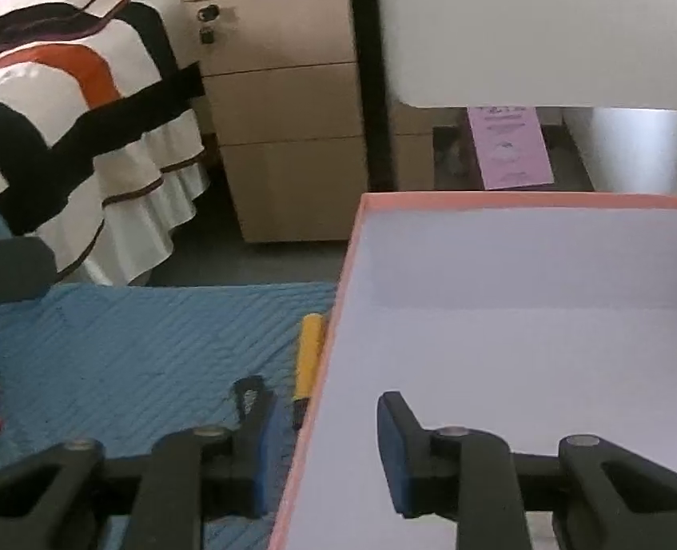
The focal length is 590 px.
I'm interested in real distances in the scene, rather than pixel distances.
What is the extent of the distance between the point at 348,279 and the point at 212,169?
963 millimetres

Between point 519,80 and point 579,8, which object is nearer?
point 579,8

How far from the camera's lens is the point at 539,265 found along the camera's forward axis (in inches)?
18.63

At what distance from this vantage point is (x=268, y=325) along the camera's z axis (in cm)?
52.9

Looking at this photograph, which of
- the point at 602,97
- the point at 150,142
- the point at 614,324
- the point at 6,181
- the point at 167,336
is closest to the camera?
the point at 602,97

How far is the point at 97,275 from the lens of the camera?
77.4 centimetres

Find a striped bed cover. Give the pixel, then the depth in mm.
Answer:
[61, 34], 850 mm

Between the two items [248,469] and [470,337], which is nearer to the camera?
[248,469]

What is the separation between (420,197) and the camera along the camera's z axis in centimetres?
45.7

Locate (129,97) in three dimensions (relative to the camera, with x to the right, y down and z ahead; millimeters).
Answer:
(-337, -285, 883)

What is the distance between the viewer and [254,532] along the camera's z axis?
1.223 ft

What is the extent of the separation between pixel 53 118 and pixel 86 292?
0.278m

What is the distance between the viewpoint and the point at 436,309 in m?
0.519

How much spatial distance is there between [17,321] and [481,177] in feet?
3.087

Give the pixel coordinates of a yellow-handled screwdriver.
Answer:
(309, 358)

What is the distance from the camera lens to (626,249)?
449mm

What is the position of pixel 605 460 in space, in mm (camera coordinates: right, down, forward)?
(40, 28, 80)

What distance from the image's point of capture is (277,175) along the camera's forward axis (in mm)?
1137

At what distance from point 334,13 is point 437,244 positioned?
0.600 metres
